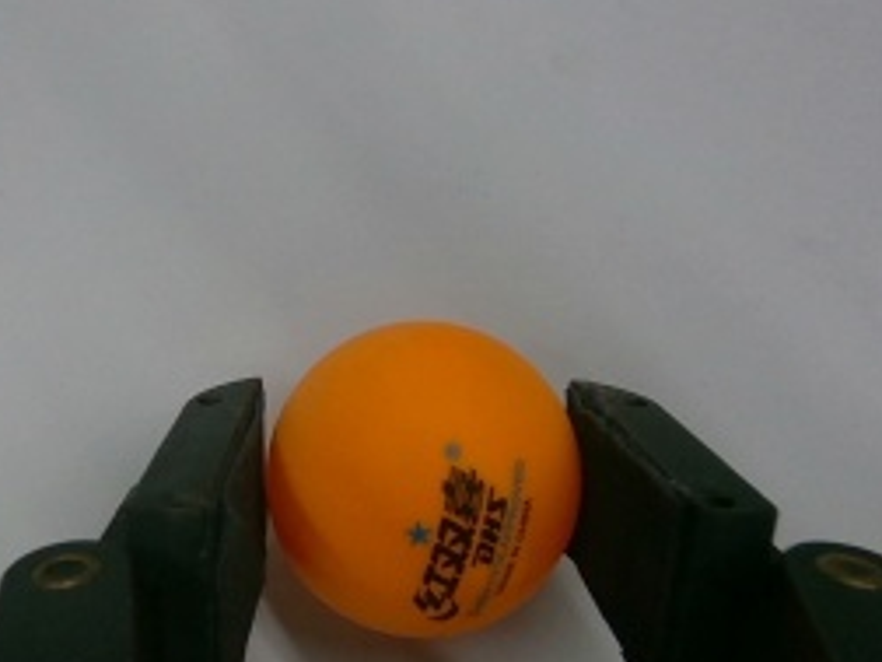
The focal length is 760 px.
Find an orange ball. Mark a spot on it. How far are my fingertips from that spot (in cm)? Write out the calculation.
Where the fingertips would meet: at (412, 438), depth: about 11.2 cm
Orange ball: at (425, 485), depth: about 7.3 cm
Ahead = object depth - fingertip depth = 7.3 - 11.2 = -3.9 cm
Right of the fingertips: about -0.2 cm
Down from the fingertips: about 0.2 cm
Straight-line distance = sqrt(ahead^2 + right^2 + down^2) = sqrt((-3.9)^2 + (-0.2)^2 + 0.2^2) = 3.9 cm
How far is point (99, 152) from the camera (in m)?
0.132
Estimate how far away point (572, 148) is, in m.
0.139
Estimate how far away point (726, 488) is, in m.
0.071
